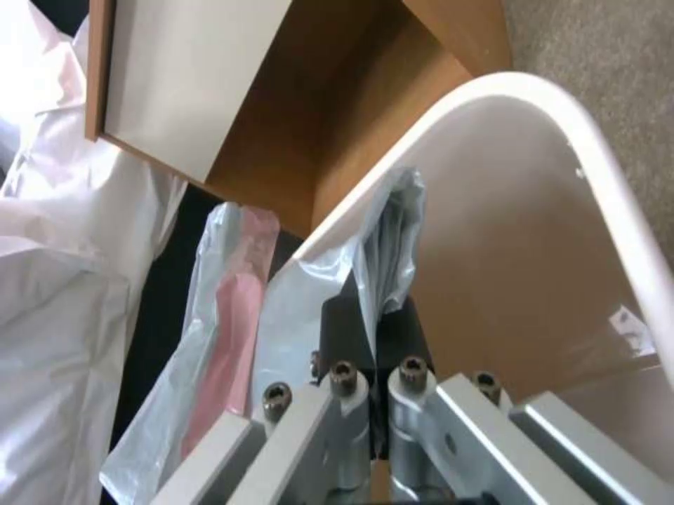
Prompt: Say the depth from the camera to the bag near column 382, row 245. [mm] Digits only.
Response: 124

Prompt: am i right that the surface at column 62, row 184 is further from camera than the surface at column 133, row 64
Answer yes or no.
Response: Yes.

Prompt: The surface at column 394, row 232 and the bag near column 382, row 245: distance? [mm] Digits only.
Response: 6

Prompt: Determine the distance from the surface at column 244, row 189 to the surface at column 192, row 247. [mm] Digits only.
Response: 125

